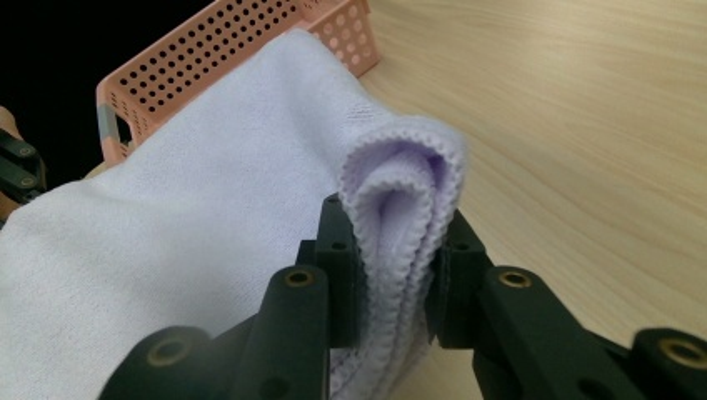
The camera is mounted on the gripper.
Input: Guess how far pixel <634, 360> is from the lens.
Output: 0.057 m.
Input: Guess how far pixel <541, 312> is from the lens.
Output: 0.061 m.
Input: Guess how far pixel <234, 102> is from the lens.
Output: 0.184 m.
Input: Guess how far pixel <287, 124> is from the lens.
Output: 0.175 m.
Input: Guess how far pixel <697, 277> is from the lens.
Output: 0.193 m.
